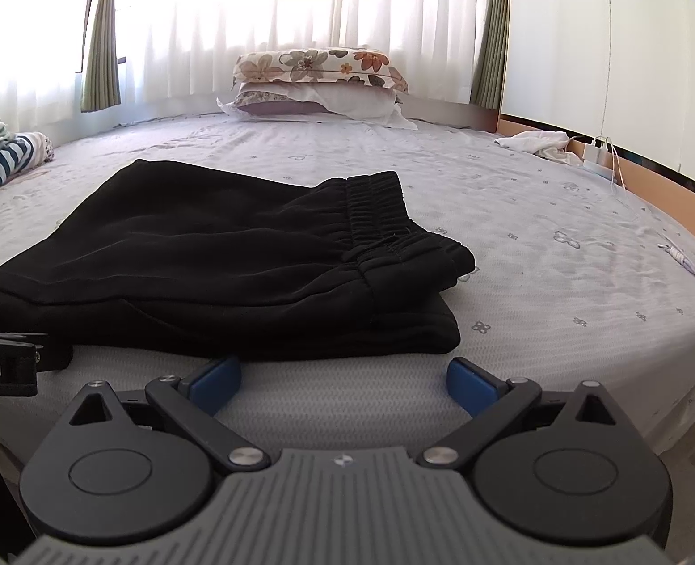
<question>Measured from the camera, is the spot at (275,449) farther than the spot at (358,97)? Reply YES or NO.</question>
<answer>NO</answer>
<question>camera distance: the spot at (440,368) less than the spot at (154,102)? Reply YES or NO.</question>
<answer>YES</answer>
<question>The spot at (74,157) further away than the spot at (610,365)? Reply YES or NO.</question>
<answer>YES</answer>
